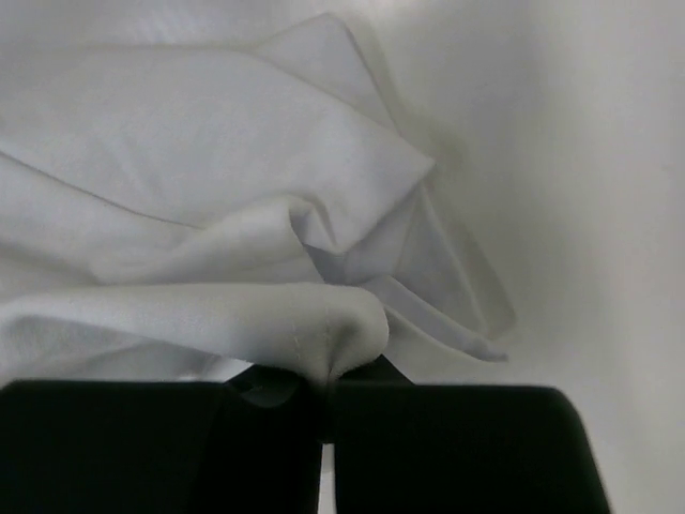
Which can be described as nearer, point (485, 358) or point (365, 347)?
point (365, 347)

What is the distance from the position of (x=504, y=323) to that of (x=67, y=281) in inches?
6.78

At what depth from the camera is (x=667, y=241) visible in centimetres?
15.7

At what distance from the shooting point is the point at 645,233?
157mm

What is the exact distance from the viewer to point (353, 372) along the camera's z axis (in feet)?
0.274

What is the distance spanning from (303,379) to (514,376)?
0.140m

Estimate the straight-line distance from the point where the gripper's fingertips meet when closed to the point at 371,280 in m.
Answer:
0.019

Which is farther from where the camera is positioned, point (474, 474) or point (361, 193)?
point (361, 193)

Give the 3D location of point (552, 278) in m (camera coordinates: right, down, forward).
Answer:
(0.081, 0.010, 0.170)

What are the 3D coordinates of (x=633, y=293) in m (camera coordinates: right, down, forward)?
(0.114, 0.016, 0.168)

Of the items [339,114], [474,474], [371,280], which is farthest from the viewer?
[371,280]

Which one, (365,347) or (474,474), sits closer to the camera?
(474,474)

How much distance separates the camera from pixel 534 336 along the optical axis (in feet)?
0.598

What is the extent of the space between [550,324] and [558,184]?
0.062 metres

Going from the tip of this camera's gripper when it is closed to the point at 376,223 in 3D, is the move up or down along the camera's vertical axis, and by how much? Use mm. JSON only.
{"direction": "up", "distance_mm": 30}

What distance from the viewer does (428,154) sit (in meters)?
0.154

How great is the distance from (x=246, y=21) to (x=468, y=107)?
81 mm

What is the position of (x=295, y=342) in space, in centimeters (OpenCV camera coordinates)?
(-1.3, 2.1, 10.1)

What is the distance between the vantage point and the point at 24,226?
0.150 metres

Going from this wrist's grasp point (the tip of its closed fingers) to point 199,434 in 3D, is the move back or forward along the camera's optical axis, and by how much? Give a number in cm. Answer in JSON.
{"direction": "back", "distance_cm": 11.7}

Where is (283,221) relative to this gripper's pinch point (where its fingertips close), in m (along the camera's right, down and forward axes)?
(-0.016, -0.030, -0.013)

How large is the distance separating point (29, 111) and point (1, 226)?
42mm

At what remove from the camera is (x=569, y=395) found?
195 millimetres

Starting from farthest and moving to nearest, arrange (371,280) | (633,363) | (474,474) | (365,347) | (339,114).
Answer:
(633,363) → (371,280) → (339,114) → (365,347) → (474,474)

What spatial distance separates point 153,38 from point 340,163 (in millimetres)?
82

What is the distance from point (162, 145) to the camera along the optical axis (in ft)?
0.472

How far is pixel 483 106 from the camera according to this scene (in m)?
0.144
